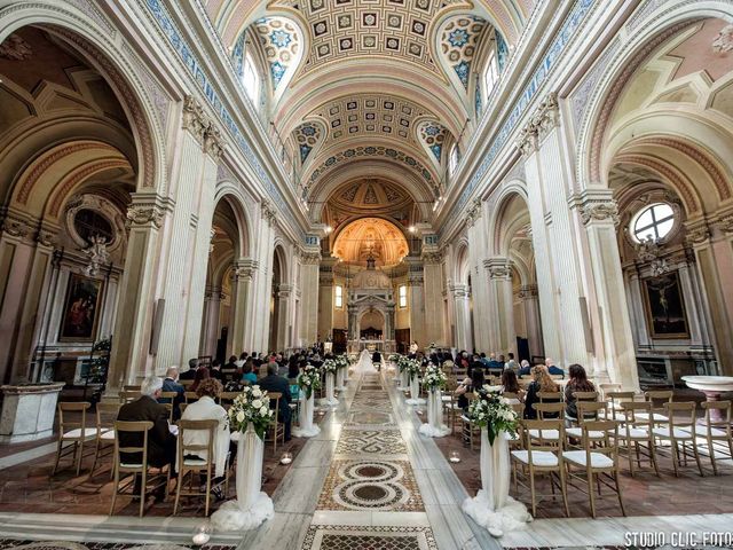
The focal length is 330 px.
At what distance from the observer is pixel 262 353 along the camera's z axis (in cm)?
1291

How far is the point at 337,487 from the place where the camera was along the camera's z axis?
3.74 meters

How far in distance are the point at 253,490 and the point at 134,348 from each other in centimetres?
429

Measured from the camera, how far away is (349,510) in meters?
3.24

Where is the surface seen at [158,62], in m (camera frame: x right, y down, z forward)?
(-4.10, -4.19, 6.43)

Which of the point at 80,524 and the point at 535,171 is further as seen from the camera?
the point at 535,171

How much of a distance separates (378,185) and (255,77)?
16.2 metres

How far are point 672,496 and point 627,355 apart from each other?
10.2 feet

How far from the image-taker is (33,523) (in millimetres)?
2951

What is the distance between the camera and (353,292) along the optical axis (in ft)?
92.1

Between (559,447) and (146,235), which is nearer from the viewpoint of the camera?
(559,447)

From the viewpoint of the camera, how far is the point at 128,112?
249 inches

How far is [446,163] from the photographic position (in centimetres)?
1855

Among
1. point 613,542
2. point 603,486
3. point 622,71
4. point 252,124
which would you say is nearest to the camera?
point 613,542

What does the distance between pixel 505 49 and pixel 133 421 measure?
41.8 ft

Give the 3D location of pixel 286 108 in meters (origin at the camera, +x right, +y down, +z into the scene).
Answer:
(-3.45, -7.23, 14.14)

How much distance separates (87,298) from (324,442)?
11.4 meters

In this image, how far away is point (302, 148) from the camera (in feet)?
61.4

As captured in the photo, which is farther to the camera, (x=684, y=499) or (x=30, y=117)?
(x=30, y=117)

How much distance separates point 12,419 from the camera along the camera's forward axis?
511 centimetres

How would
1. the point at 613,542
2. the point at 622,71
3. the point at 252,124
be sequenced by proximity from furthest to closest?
the point at 252,124 > the point at 622,71 > the point at 613,542

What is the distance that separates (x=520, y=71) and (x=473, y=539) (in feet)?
33.5

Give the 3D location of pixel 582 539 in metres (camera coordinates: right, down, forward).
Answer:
(1.82, 2.22, 2.74)
